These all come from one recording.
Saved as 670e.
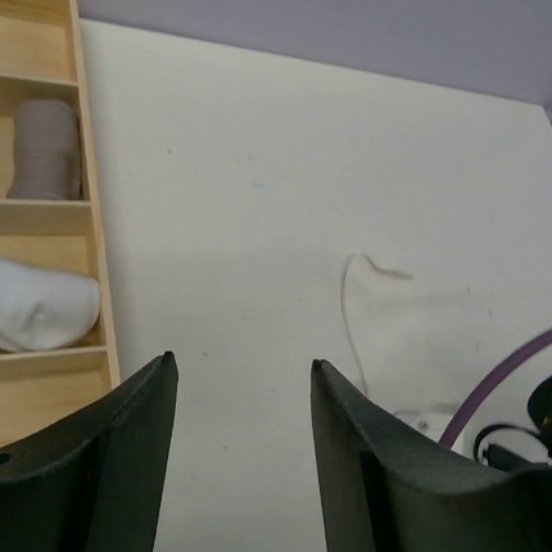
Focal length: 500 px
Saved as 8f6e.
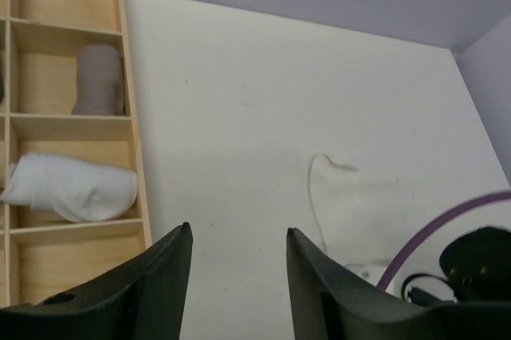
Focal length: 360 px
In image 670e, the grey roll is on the left.
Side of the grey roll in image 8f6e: left.
